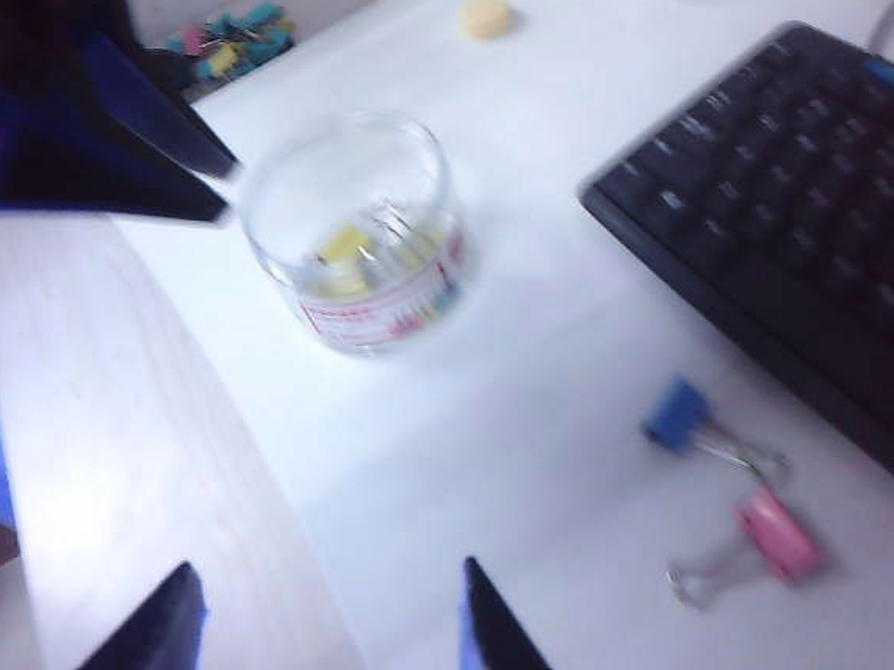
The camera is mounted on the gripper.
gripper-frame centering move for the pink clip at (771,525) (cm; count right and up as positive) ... (13.6, -11.9)
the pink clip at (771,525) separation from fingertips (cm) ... 21.3
